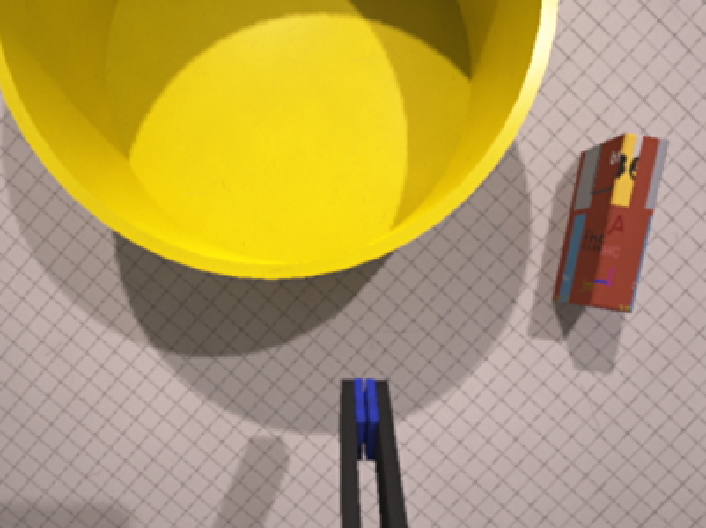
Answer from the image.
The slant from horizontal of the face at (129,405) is 0 degrees.
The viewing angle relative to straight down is 3 degrees.
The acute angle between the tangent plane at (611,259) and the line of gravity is 88 degrees.
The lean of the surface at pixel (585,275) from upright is 0 degrees.
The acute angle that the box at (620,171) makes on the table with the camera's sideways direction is 81 degrees.
